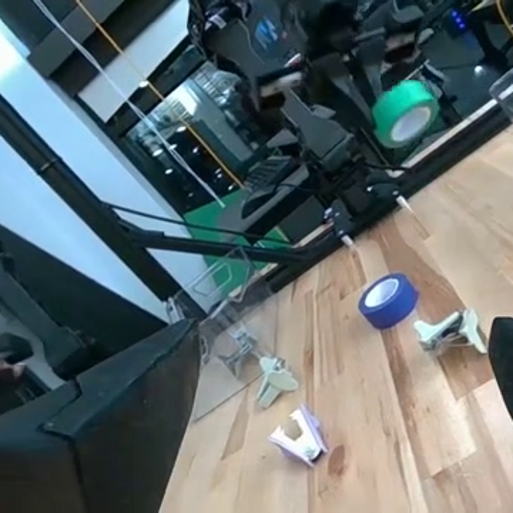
[request] Tell me how wide the green tape roll is. A rough figure will do.
[reply] 59mm
